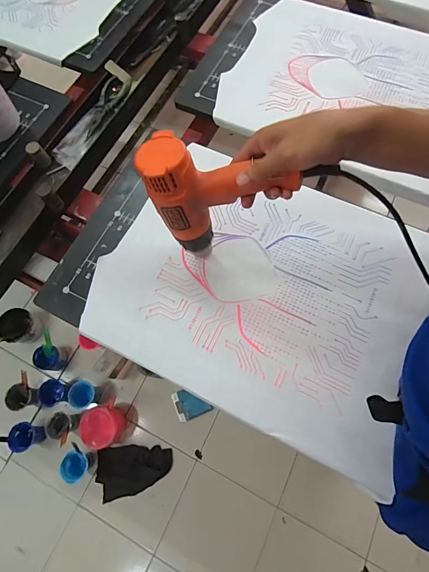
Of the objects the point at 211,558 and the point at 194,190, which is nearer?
the point at 194,190

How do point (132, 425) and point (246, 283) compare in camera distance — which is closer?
point (246, 283)

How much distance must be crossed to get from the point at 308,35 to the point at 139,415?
4.425 feet

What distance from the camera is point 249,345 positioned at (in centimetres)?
53.8

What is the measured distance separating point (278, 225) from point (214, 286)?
0.525 ft

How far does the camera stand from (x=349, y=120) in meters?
0.32

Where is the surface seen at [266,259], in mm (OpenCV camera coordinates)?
(89, -50, 577)

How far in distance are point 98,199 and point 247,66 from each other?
0.43 m

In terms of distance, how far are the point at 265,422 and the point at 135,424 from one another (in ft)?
3.26

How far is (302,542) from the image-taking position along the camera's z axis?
1.27 meters

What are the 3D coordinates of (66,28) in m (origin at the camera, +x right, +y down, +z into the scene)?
(-0.366, -0.642, 0.793)

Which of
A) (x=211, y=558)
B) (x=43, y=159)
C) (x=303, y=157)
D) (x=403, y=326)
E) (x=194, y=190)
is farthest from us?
(x=211, y=558)

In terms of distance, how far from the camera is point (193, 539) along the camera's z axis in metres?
1.28

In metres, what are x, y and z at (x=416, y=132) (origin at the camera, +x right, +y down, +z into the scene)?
(0.209, -0.161, 0.341)

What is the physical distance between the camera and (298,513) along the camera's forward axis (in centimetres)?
128.9

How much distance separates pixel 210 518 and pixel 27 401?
0.79 m

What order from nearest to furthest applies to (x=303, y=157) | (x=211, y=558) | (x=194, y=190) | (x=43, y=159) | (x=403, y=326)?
(x=303, y=157), (x=194, y=190), (x=403, y=326), (x=43, y=159), (x=211, y=558)

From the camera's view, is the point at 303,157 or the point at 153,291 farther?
the point at 153,291

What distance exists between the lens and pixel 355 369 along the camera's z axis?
52.5 centimetres

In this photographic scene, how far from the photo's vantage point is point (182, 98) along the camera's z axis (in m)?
0.68

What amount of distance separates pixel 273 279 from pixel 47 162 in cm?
47.5

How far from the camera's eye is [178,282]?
1.873 feet

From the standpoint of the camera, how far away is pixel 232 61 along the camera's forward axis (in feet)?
2.37
